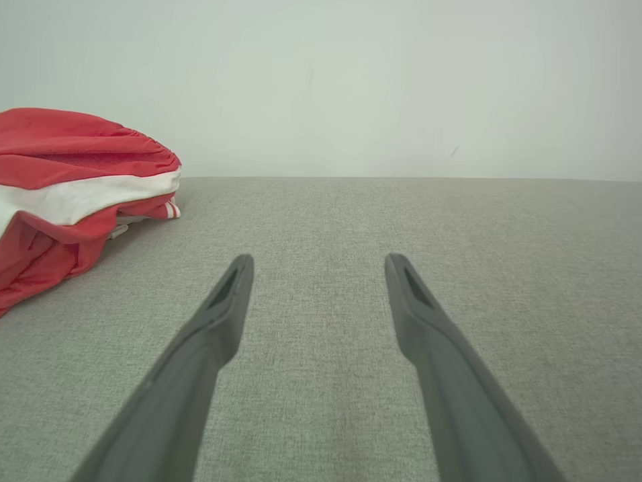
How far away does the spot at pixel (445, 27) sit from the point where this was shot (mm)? It's roughly 543 millimetres from the lens.
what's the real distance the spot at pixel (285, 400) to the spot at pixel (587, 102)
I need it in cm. My estimate is 74.0 centimetres.
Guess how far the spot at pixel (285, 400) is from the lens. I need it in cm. 19.2 centimetres from the camera.
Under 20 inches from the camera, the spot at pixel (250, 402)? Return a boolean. True
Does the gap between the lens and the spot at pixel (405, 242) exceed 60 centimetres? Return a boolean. False
